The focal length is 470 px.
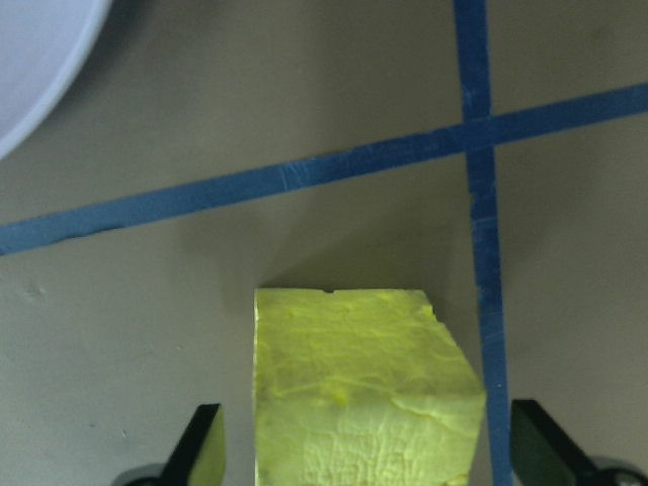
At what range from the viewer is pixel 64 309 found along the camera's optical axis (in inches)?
6.44

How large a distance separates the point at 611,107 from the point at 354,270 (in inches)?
4.06

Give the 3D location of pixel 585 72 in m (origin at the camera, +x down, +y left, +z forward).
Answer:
(-0.055, -0.083, 0.152)

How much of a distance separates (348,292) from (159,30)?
103 mm

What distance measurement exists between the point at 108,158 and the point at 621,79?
0.551 feet

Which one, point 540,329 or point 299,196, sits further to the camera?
point 540,329

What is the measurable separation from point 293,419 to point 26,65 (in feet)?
0.38

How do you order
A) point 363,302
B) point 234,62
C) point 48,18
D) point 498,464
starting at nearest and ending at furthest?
1. point 48,18
2. point 234,62
3. point 363,302
4. point 498,464

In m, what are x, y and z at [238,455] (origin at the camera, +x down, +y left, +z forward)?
(0.090, 0.038, 0.196)

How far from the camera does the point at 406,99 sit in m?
0.15

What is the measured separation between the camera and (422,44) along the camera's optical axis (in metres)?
0.14

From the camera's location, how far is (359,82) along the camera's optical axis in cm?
14.6

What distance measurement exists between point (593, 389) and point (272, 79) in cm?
18.5

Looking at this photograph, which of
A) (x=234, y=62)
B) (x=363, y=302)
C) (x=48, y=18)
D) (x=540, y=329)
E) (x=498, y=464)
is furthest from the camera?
(x=498, y=464)

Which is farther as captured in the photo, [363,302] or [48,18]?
[363,302]

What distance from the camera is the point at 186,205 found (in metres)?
0.15

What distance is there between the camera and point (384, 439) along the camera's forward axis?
12.3 centimetres

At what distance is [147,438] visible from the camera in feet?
0.62

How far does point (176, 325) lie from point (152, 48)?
94mm

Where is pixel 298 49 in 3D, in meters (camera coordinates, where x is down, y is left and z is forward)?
(-0.057, 0.009, 0.141)

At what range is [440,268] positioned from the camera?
0.568ft

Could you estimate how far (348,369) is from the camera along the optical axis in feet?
0.42

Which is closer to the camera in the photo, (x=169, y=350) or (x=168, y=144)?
(x=168, y=144)
